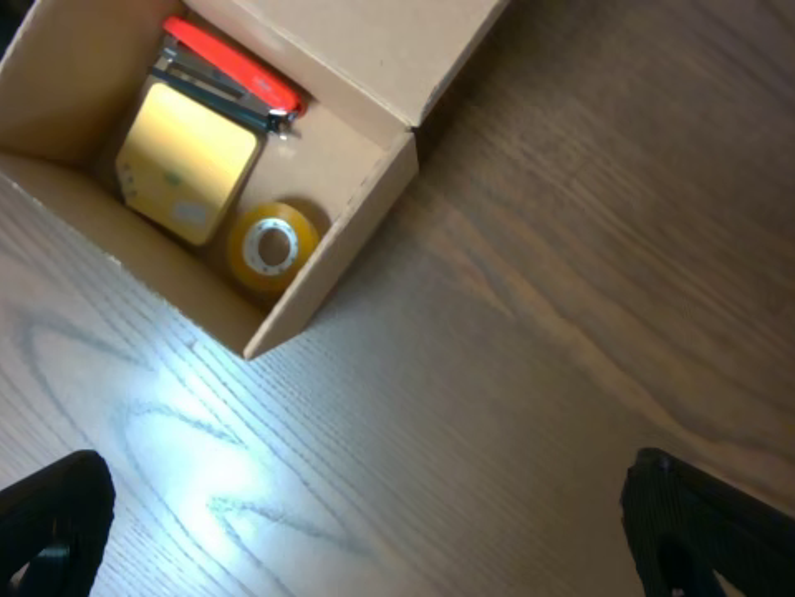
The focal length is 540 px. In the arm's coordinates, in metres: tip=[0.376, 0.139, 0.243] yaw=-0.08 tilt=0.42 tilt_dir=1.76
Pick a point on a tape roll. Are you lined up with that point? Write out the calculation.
Tape roll: at (274, 221)
Spot straight below the gripper: (408, 342)
Offset right in the image: about -0.082 m
Offset up in the image: about 0.075 m
Image right, in the arm's axes = (cos(yaw), sin(yaw)) = (cos(-0.08), sin(-0.08)) = (0.997, -0.080)
Image up, in the arm's axes = (-sin(yaw), cos(yaw)) = (0.080, 0.997)
Move = offset right * image right + offset up * image up = -0.082 * (0.997, -0.080) + 0.075 * (0.080, 0.997) = (-0.076, 0.081) m
Target = tip + move = (0.376, 0.139) + (-0.076, 0.081) = (0.300, 0.220) m
Length of the move = sqrt((-0.076)^2 + 0.081^2) = 0.111 m
Lined up (within 0.02 m)? 0.111 >= 0.02, so no
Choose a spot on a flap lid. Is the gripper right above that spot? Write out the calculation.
Flap lid: at (395, 43)
Spot straight below the gripper: (408, 342)
Offset right in the image: about -0.003 m
Offset up in the image: about 0.142 m
Image right, in the arm's axes = (cos(yaw), sin(yaw)) = (cos(-0.08), sin(-0.08)) = (0.997, -0.080)
Image up, in the arm's axes = (-sin(yaw), cos(yaw)) = (0.080, 0.997)
Move = offset right * image right + offset up * image up = -0.003 * (0.997, -0.080) + 0.142 * (0.080, 0.997) = (0.008, 0.142) m
Target = tip + move = (0.376, 0.139) + (0.008, 0.142) = (0.384, 0.281) m
Length of the move = sqrt(0.008^2 + 0.142^2) = 0.142 m
Lined up (within 0.02 m)? 0.142 >= 0.02, so no
